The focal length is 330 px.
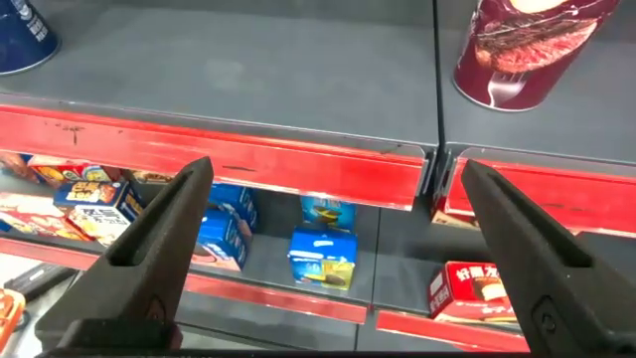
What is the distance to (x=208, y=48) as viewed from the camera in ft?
0.922

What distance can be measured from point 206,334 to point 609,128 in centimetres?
115.2

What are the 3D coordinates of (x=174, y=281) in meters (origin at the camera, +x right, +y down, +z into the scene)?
(-0.039, 0.028, 0.088)

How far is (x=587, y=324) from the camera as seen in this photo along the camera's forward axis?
6.5 centimetres

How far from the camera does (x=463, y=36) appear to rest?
27.1cm

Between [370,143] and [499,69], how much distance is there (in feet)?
0.301

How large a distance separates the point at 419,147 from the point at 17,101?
30.8cm

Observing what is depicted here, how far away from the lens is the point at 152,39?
0.962ft

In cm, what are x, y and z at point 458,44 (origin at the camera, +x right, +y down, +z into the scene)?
(11.7, -11.1, 26.4)

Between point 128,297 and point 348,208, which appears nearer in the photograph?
point 128,297

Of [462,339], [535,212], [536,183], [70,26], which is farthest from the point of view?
[462,339]

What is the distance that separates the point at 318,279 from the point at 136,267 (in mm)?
494

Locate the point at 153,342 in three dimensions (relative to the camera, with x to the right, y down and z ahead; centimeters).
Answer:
(-3.1, 3.1, 6.1)

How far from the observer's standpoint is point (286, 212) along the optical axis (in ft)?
2.159

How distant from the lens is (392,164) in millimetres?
211

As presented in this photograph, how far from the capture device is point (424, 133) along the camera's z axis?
0.213m

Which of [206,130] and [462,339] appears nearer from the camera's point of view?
[206,130]

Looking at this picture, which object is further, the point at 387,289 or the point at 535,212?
the point at 387,289

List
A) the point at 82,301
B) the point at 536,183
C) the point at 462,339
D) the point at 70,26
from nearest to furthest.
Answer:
the point at 82,301, the point at 536,183, the point at 70,26, the point at 462,339

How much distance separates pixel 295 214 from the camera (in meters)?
0.654

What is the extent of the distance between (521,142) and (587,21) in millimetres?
71

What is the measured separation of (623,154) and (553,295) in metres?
0.182

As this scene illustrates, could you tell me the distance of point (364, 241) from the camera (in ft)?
2.002
